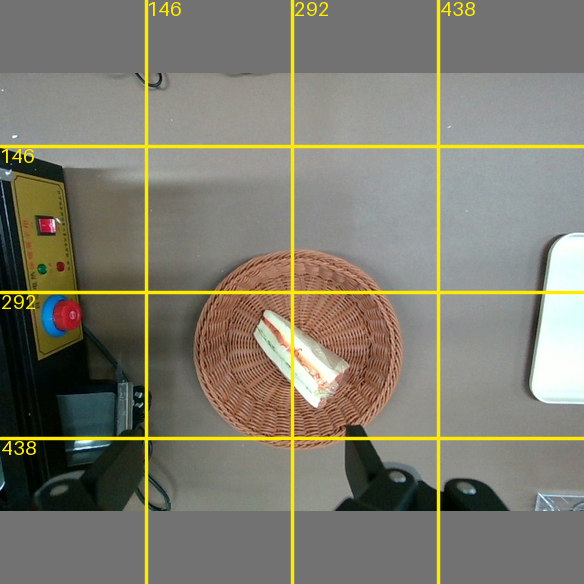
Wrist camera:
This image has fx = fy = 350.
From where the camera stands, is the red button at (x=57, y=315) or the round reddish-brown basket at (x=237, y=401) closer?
red button
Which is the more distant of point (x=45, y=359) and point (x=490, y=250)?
point (x=490, y=250)
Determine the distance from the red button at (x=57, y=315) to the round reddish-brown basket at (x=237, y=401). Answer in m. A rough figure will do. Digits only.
0.27
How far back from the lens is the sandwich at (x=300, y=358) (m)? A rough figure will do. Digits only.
0.45
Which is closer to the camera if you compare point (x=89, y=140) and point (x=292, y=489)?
point (x=89, y=140)
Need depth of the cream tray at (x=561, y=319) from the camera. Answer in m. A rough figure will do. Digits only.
0.54
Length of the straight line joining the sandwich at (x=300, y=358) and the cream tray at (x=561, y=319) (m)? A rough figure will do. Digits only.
0.41
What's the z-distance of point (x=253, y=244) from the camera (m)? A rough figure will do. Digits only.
0.52
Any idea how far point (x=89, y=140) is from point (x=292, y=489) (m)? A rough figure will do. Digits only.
0.63
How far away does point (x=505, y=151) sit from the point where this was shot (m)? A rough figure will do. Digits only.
0.50
